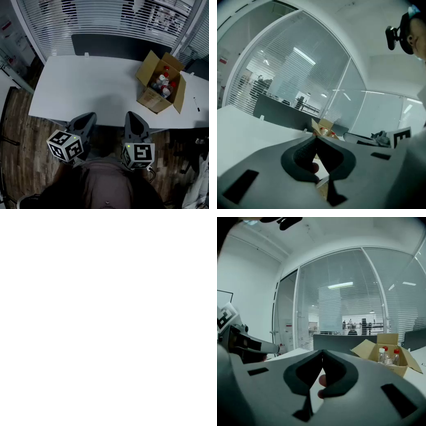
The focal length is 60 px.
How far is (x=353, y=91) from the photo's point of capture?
4.423 ft

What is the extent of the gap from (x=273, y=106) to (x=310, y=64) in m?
0.656

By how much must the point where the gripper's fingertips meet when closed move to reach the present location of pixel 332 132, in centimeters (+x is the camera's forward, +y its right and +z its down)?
(45.5, 11.4, 22.1)

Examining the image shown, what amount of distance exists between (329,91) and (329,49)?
674mm

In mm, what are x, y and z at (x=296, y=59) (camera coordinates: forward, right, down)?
(583, -276, -527)

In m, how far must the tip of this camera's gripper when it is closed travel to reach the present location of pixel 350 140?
0.104

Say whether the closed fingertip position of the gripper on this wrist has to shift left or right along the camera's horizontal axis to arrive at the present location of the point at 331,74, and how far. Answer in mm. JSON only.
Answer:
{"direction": "right", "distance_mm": 157}

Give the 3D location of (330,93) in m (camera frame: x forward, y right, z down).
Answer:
(0.975, 0.148, -0.173)

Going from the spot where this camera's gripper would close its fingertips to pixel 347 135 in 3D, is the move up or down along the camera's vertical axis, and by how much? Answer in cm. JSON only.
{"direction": "down", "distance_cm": 3.7}

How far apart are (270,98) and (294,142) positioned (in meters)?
0.609

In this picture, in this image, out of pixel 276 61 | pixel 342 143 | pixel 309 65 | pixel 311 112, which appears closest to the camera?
pixel 342 143

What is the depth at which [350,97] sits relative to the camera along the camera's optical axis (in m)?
1.330

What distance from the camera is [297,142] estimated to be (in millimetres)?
74

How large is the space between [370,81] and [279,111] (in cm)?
223.1

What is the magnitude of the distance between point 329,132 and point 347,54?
4.826 feet

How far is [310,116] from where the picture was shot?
77.6 cm

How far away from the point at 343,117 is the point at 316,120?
732 millimetres

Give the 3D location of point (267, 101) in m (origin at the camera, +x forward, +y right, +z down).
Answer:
(0.458, -0.511, -0.030)

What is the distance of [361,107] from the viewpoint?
5.795ft

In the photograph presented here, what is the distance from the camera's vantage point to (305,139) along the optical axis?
0.280 ft

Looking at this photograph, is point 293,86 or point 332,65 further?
point 332,65

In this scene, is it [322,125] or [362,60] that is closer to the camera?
[322,125]

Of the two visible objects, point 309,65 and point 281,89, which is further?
point 309,65

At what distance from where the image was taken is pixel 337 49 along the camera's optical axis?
0.856 m

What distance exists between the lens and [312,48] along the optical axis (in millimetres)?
644

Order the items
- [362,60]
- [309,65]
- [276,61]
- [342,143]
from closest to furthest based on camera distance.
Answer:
[342,143], [276,61], [309,65], [362,60]

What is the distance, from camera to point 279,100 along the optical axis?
0.589 metres
